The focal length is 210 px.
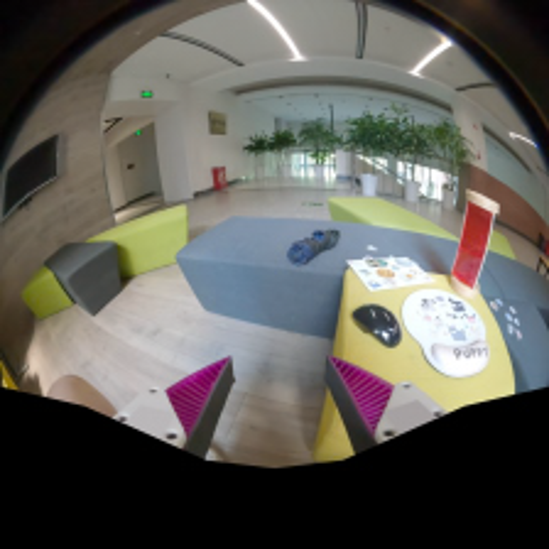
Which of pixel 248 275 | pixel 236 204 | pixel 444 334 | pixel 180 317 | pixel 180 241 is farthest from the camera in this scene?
pixel 236 204

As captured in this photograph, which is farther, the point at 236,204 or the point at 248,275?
the point at 236,204

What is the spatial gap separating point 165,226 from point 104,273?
0.554m

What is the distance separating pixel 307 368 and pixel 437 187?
16.933 feet

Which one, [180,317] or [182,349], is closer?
[182,349]

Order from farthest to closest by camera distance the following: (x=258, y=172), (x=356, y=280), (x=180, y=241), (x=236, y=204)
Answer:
(x=258, y=172) > (x=236, y=204) > (x=180, y=241) > (x=356, y=280)

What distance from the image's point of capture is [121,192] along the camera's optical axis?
5.506 m

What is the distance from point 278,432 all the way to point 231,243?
0.704m

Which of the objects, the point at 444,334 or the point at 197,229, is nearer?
the point at 444,334

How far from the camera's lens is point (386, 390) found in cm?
8.9

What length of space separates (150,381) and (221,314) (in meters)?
0.480

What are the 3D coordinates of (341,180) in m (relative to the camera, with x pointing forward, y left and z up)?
(5.024, -1.743, 2.444)

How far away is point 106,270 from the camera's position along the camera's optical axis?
1086 mm

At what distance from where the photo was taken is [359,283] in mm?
462

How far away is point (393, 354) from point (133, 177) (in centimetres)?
793.8

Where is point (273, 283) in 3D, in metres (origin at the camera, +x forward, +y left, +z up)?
(0.719, 0.006, -0.030)

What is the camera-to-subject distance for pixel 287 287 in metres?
0.713

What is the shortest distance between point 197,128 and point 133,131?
10.034ft

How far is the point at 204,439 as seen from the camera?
0.073 metres

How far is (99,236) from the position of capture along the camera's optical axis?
1.353 meters

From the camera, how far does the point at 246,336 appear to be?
89.6 cm

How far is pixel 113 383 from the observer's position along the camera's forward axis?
62.6cm

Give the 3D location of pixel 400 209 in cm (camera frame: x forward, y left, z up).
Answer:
(120.6, -83.9, 43.0)
